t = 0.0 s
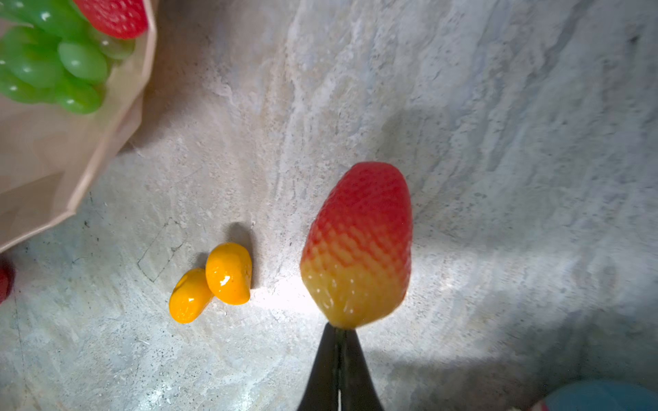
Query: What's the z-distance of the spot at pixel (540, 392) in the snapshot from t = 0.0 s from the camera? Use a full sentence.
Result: Measured from the camera, the spot at pixel (540, 392) in the snapshot from t = 0.0 s is 129mm away.
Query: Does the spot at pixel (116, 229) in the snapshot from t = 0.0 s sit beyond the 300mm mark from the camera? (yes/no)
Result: no
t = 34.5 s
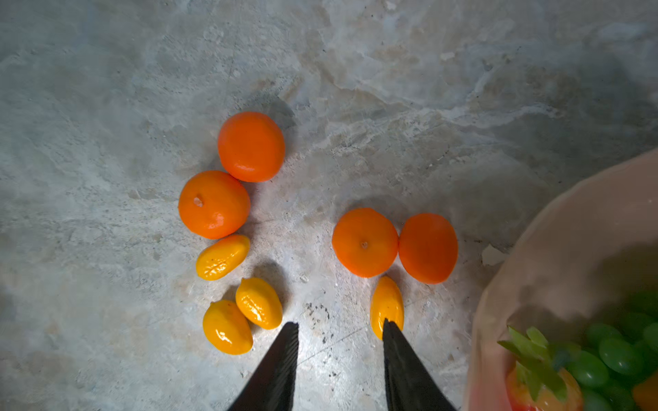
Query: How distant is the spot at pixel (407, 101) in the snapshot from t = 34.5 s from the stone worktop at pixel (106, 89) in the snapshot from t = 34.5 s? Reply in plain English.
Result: Straight-line distance, the stone worktop at pixel (106, 89) in the snapshot from t = 34.5 s to the spot at pixel (407, 101) in the snapshot from t = 34.5 s: 222mm.
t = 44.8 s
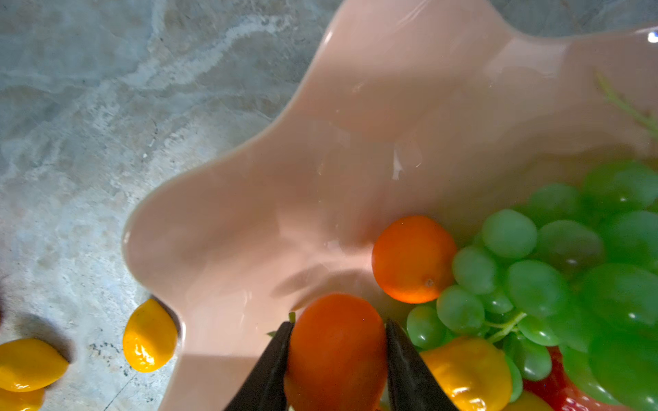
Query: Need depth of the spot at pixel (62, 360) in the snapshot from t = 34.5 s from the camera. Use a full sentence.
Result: The camera is separated from the spot at pixel (62, 360) in the snapshot from t = 34.5 s by 175mm.
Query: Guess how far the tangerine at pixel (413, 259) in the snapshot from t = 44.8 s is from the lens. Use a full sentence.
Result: Looking through the camera, the tangerine at pixel (413, 259) in the snapshot from t = 44.8 s is about 104mm away.
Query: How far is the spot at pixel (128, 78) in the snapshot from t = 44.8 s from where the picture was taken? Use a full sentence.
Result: The spot at pixel (128, 78) in the snapshot from t = 44.8 s lies at roughly 123mm from the camera.
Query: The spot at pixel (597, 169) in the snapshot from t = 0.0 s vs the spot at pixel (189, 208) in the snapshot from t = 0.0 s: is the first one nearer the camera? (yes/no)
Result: yes
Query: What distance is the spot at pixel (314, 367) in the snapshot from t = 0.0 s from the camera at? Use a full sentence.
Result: The spot at pixel (314, 367) in the snapshot from t = 0.0 s lies at roughly 69mm from the camera.
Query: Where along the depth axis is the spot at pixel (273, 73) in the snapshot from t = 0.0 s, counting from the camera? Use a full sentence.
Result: The spot at pixel (273, 73) in the snapshot from t = 0.0 s has a depth from the camera of 130mm.
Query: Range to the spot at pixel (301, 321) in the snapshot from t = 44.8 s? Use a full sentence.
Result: In camera coordinates, the spot at pixel (301, 321) in the snapshot from t = 44.8 s has a depth of 81mm.
